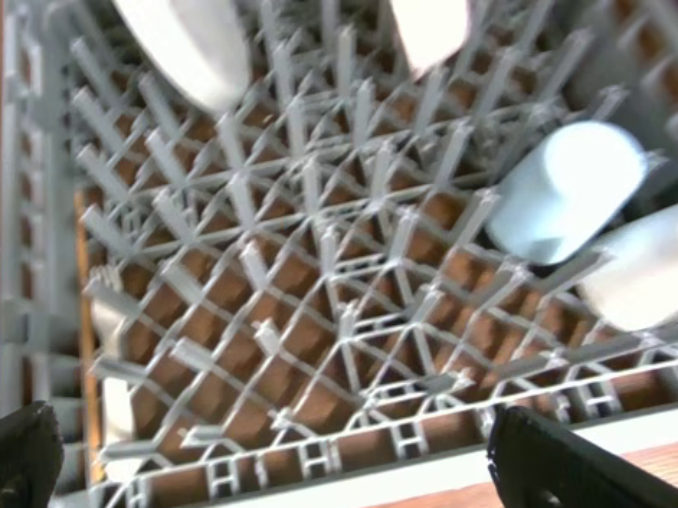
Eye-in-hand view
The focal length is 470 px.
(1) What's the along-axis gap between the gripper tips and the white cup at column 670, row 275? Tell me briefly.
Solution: 18.0 cm.
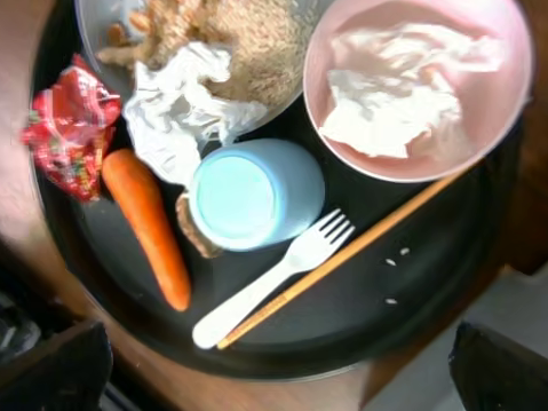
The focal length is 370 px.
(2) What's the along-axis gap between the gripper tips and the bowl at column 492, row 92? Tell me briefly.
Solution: 14.7 cm.
